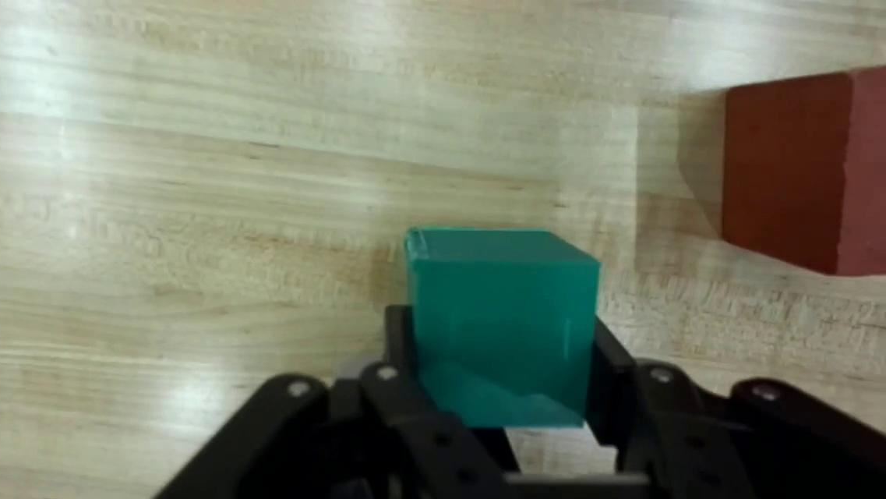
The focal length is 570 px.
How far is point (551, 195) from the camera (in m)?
0.188
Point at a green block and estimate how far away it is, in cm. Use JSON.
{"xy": [505, 327], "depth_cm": 14.3}
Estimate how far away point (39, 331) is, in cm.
20.5
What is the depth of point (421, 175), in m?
0.188
